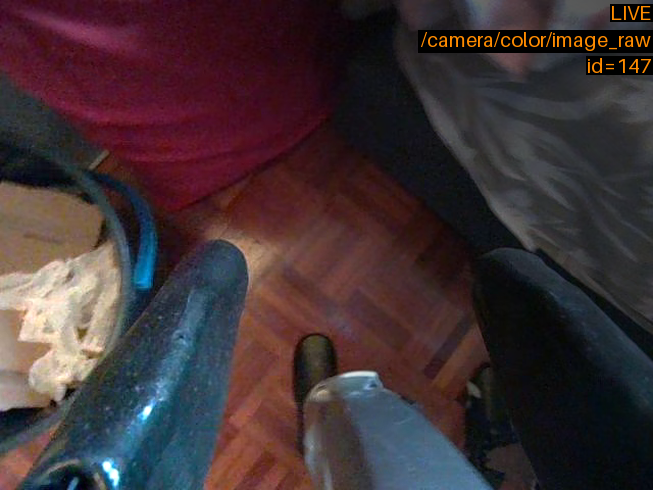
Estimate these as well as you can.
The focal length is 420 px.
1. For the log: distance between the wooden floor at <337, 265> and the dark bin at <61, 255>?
about 38.6 cm
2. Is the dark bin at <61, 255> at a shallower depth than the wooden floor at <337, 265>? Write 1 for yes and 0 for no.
1
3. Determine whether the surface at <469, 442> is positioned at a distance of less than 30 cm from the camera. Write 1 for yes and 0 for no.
0
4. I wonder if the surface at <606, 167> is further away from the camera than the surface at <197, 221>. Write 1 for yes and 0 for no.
0
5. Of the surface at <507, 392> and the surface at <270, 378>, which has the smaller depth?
the surface at <507, 392>
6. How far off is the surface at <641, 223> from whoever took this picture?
about 38.7 cm
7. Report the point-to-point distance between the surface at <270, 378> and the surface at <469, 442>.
about 33.6 cm
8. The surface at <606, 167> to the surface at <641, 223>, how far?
about 7.2 cm
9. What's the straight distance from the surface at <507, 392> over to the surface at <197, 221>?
about 64.5 cm
